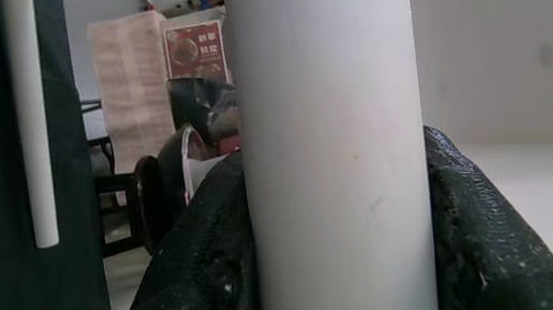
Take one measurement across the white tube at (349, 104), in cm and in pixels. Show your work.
Real size ≈ 2.7 cm
Edges: (243, 117), (419, 97)
Size in the image = √((419 - 243)² + (117 - 97)²) = 177 px
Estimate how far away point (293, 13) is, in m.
0.06
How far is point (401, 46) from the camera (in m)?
0.07
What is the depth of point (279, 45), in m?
0.06
